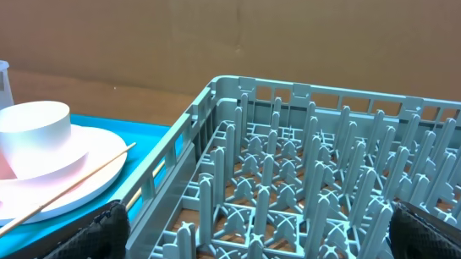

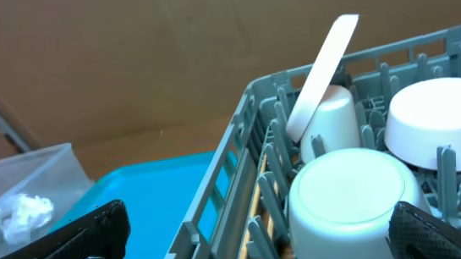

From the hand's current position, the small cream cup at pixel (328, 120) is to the right.
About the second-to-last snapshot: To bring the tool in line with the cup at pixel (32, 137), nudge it left.
